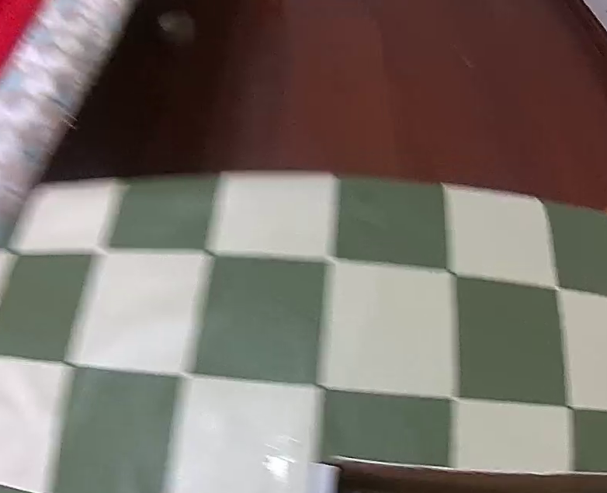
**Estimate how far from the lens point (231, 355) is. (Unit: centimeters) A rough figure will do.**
About 26 cm.

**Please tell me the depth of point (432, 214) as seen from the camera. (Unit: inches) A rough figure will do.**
About 12 in.

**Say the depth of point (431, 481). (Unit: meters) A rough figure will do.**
About 0.19 m.

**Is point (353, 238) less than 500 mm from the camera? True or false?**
True.

